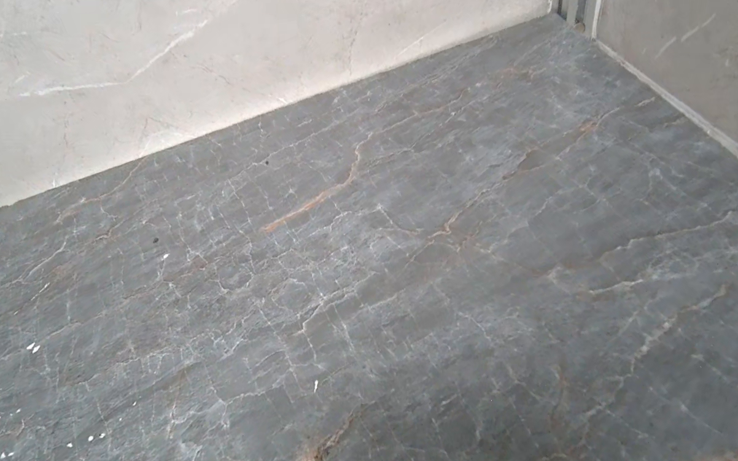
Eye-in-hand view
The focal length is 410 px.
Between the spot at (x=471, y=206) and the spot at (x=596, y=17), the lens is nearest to the spot at (x=471, y=206).
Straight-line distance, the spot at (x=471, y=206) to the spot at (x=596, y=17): 286 millimeters.
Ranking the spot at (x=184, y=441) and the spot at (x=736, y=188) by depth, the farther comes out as the spot at (x=736, y=188).
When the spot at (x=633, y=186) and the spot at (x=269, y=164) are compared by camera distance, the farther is the spot at (x=269, y=164).
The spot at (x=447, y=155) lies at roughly 321 millimeters from the camera.
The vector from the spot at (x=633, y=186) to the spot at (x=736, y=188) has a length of 49 millimeters.
